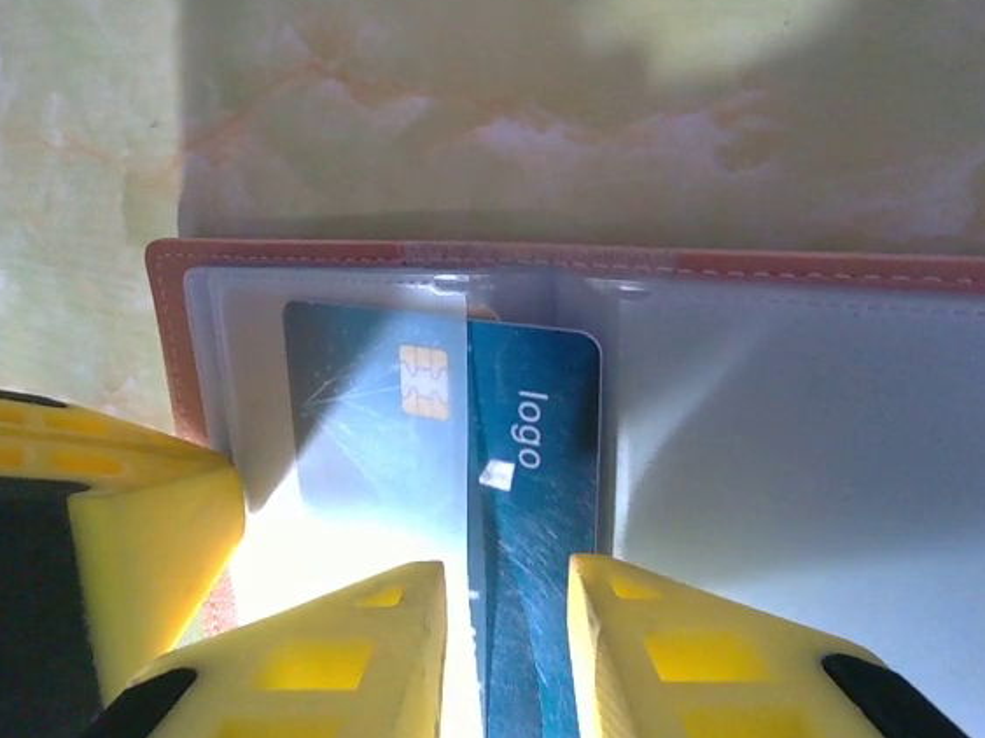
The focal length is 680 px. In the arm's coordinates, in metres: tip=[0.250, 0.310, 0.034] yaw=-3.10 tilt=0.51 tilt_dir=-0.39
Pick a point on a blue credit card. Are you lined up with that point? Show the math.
Blue credit card: at (534, 448)
Going straight down, the gripper lands at: (541, 549)
Gap right in the image ≈ -0.001 m
Gap up in the image ≈ 0.017 m
Image right, in the arm's axes = (cos(yaw), sin(yaw)) = (cos(-3.10), sin(-3.10)) = (-0.999, -0.042)
Image up, in the arm's axes = (-sin(yaw), cos(yaw)) = (0.042, -0.999)
Move = gap right × image right + gap up × image up = -0.001 × (-0.999, -0.042) + 0.017 × (0.042, -0.999) = (0.002, -0.017) m
Goal = tip + move = (0.250, 0.310) + (0.002, -0.017) = (0.252, 0.293) m
Distance to move = √(0.002² + (-0.017)²) = 0.017 m
Lined up (within 0.02 m)? 0.017 < 0.02, so yes
